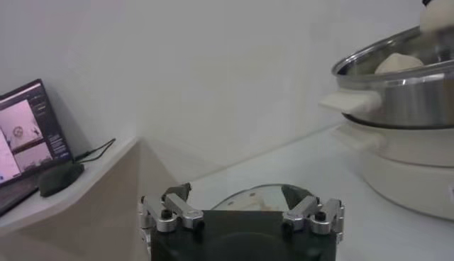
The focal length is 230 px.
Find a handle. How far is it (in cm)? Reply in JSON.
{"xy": [350, 101], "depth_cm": 30.3}
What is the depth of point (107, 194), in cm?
75.4
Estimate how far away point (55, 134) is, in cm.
63.8
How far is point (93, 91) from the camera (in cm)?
66.3
